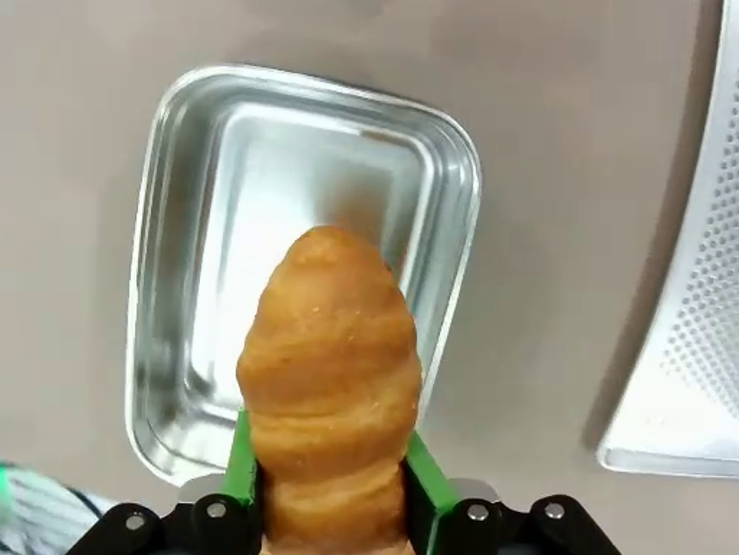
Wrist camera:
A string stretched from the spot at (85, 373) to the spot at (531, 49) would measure 11.7 in.
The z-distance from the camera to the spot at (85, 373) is 10.7 in.
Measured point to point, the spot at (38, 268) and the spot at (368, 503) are 9.4 in apart.
